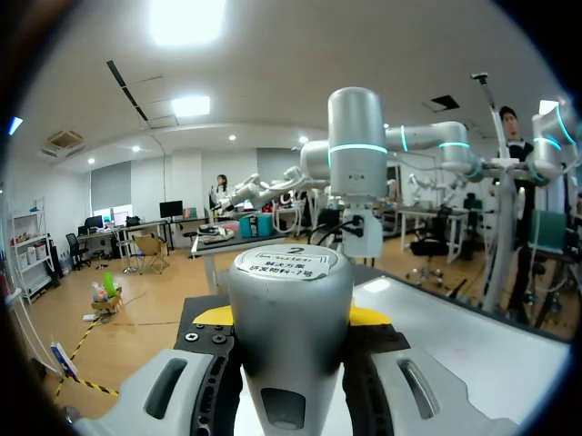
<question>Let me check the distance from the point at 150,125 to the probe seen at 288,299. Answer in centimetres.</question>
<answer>Close to 396.3 centimetres.</answer>
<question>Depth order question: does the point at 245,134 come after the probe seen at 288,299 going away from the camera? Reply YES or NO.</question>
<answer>YES</answer>
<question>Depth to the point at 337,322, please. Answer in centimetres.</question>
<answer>Approximately 6.6 centimetres.</answer>
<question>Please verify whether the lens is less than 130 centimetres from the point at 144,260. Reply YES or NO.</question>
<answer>NO</answer>
